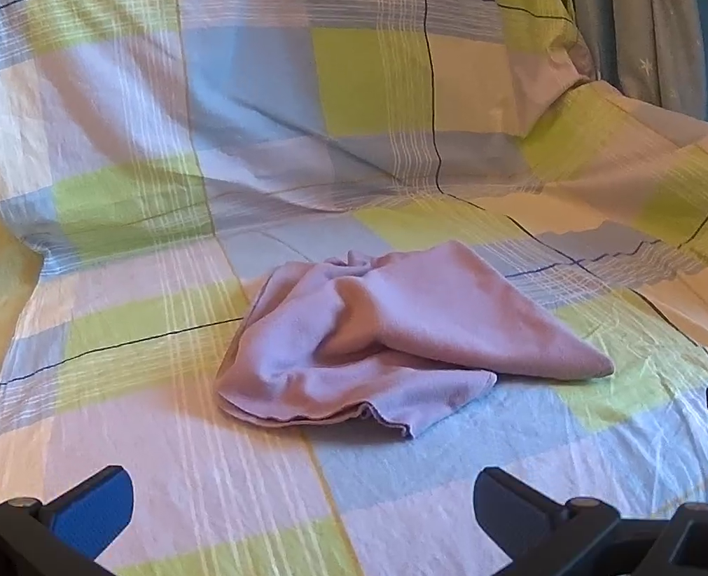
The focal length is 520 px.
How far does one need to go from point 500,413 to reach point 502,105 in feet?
1.878

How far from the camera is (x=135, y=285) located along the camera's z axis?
49.4 cm

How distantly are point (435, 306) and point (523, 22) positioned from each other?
59.9 centimetres

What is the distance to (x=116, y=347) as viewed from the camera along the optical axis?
1.292 ft

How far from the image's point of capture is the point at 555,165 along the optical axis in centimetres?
74.1

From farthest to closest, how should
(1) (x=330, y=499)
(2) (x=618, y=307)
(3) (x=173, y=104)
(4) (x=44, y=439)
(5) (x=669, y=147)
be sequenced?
(5) (x=669, y=147) > (3) (x=173, y=104) > (2) (x=618, y=307) > (4) (x=44, y=439) > (1) (x=330, y=499)

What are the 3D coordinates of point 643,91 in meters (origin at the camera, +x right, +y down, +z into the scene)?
(0.452, -0.313, 0.684)

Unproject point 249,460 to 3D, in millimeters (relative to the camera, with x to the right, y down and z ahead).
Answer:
(-60, 99, 286)

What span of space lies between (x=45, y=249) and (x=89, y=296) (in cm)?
11.8

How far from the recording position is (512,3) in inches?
28.03

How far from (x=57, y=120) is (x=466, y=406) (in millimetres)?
486

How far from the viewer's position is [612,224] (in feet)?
2.007

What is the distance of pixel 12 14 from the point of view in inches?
16.19

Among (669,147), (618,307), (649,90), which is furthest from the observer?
(649,90)

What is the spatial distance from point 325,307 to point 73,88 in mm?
369

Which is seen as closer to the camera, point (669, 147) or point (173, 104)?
point (173, 104)

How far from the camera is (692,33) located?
58.3 centimetres

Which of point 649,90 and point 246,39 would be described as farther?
point 649,90

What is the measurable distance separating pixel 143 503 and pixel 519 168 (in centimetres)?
72.0

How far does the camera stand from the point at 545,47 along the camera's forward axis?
74.6cm

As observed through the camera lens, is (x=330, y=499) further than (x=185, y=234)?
No

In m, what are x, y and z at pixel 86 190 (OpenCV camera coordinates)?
(-0.287, -0.113, 0.510)

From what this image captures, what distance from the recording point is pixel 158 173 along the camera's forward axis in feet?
1.758
